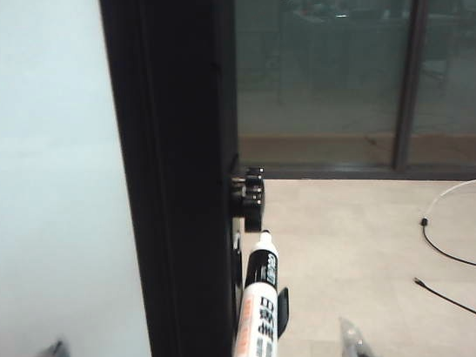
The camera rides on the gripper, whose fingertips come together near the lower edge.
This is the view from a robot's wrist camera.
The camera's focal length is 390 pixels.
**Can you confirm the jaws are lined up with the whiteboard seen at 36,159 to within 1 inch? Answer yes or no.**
No

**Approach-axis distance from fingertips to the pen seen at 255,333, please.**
Approx. 3.4 centimeters

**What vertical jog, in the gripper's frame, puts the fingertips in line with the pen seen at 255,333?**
3.8 centimeters down

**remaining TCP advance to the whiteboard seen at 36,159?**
Approx. 6.2 centimeters

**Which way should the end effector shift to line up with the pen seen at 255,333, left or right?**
Right

